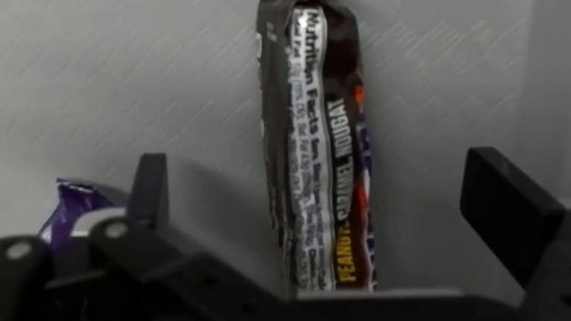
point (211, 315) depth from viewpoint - 8.3 centimeters
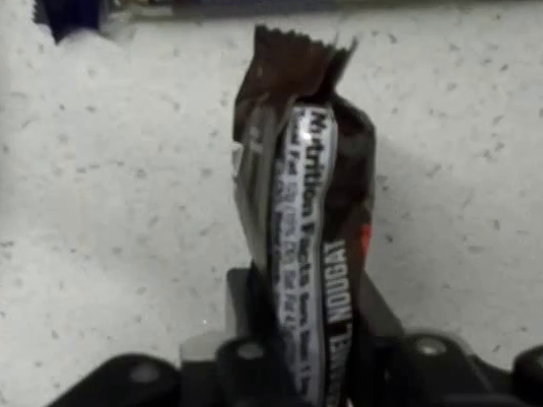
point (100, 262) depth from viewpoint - 22.7 centimeters
